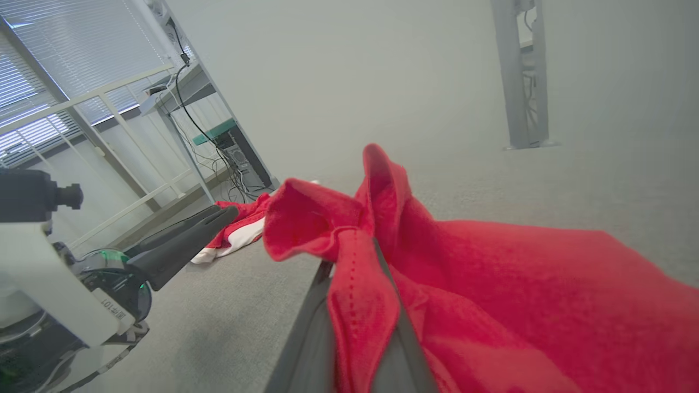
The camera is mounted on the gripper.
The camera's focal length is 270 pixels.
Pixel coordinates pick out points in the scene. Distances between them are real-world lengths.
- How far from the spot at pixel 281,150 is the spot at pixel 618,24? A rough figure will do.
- 39 inches
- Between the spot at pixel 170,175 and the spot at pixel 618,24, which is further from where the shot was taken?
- the spot at pixel 170,175
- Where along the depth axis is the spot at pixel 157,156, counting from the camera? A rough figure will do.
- 93 inches
